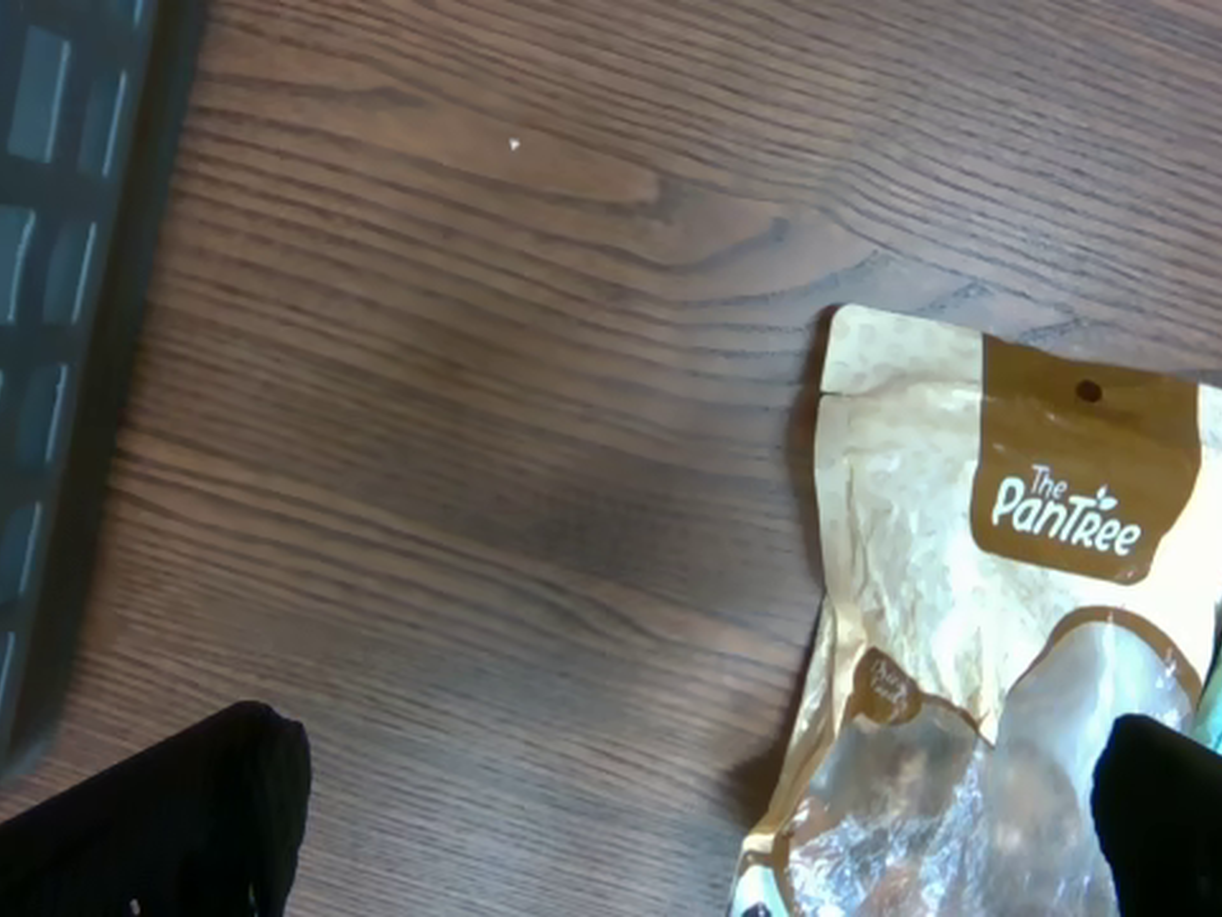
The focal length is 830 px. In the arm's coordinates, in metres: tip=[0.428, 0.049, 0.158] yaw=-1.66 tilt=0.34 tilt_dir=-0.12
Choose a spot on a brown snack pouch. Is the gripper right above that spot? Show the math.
Brown snack pouch: pixel (1062, 495)
Spot straight below the gripper: (681, 508)
Error right in the image ≈ 0.104 m
Error up in the image ≈ 0.010 m
Image right, in the arm's axes = (cos(yaw), sin(yaw)) = (cos(-1.66), sin(-1.66)) = (-0.089, -0.996)
Image up, in the arm's axes = (-sin(yaw), cos(yaw)) = (0.996, -0.089)
Move = error right × image right + error up × image up = 0.104 × (-0.089, -0.996) + 0.010 × (0.996, -0.089) = (0.001, -0.104) m
New position = tip + move = (0.428, 0.049) + (0.001, -0.104) = (0.429, -0.055) m
Length of the move = √(0.001² + (-0.104)²) = 0.104 m
Lined up (within 0.02 m)? 0.104 ≥ 0.02, so no
